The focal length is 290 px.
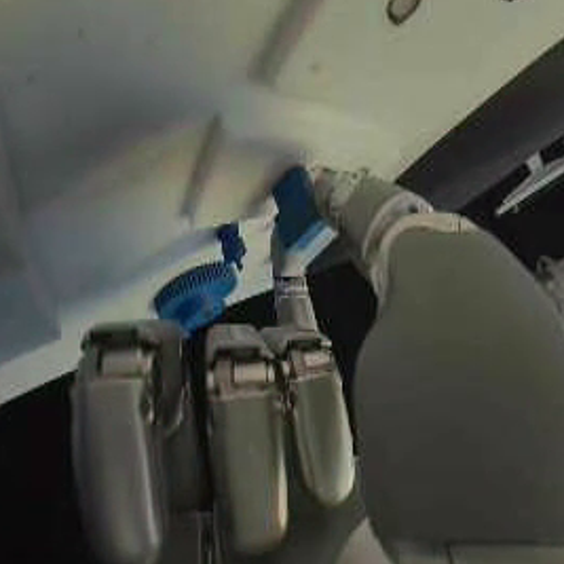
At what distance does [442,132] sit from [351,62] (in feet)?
0.387

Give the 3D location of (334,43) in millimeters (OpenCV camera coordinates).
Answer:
(13, -58, 75)

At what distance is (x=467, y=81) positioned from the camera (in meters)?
0.117

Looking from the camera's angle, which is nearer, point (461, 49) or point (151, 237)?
point (461, 49)

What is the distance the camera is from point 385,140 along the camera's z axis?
0.473 ft

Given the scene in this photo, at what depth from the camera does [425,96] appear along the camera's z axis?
0.119m

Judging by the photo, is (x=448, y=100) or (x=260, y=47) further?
(x=448, y=100)

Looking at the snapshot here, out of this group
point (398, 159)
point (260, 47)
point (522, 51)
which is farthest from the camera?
point (398, 159)

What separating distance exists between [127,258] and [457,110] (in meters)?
0.199

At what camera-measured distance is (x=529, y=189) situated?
105.7cm

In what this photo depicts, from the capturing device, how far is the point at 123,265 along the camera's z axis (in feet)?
0.454

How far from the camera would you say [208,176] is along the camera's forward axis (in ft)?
0.351

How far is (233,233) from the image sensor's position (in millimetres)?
161

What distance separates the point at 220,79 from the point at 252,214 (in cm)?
7.3

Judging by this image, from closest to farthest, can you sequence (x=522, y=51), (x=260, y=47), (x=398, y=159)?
(x=260, y=47), (x=522, y=51), (x=398, y=159)

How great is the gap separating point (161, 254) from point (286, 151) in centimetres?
8.1

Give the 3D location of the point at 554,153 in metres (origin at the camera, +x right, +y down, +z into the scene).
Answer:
(1.308, -0.554, 0.928)

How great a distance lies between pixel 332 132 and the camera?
0.118 m

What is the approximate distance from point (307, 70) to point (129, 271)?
120 mm

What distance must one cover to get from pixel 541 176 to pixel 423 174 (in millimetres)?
1377

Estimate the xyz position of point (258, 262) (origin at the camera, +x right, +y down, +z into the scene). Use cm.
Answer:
(-2.0, -1.3, 24.3)

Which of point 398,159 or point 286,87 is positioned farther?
point 398,159

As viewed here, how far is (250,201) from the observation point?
13.7 centimetres
